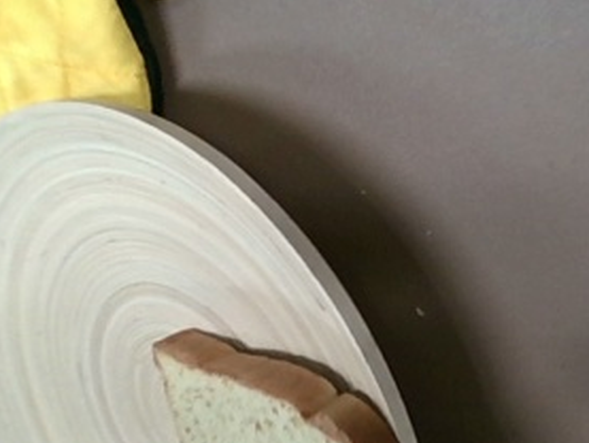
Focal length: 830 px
- Is a plate in the frame?
- yes
